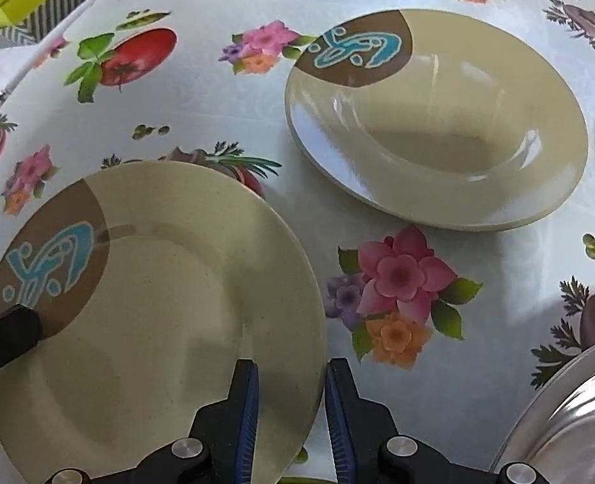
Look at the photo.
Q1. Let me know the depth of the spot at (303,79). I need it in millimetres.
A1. 185 millimetres.

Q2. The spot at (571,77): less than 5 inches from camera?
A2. Nope.

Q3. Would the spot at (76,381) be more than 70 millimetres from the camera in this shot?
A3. Yep.

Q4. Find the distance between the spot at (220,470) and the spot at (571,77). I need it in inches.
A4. 10.5 inches.

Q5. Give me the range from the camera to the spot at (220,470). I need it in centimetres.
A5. 7.0 centimetres.

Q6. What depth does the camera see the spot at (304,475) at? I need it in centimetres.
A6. 12.6 centimetres.

